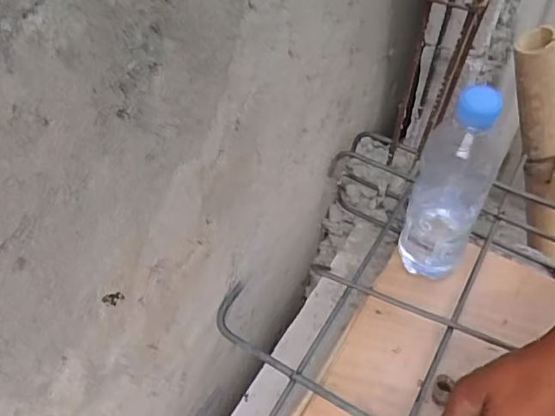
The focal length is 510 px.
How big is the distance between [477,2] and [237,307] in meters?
0.41

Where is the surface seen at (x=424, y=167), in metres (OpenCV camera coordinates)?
(0.142, -0.039, 0.492)

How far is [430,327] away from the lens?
530 millimetres

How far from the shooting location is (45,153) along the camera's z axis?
256 mm

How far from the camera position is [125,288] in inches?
14.36

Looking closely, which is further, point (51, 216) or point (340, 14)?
point (340, 14)

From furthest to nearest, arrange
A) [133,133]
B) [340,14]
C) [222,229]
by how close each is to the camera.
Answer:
1. [340,14]
2. [222,229]
3. [133,133]

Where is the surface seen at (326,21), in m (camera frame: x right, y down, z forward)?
(0.048, -0.185, 0.505)

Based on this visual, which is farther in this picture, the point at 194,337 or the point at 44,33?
the point at 194,337

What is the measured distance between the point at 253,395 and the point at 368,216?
0.945 feet

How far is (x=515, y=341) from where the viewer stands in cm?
52.3

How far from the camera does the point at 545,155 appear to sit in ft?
2.25

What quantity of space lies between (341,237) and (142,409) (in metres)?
0.40

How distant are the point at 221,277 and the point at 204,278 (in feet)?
0.12

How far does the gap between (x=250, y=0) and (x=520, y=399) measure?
13.00 inches

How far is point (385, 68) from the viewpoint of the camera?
0.74 meters

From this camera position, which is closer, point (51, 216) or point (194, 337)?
point (51, 216)

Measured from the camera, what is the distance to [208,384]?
2.002 feet

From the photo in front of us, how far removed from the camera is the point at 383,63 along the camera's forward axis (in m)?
0.72

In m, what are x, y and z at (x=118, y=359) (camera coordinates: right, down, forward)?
(-0.121, 0.116, 0.390)

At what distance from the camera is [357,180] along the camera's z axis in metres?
0.75

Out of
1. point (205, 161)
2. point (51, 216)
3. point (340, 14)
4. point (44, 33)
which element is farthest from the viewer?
point (340, 14)

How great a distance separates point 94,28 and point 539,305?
0.51 meters
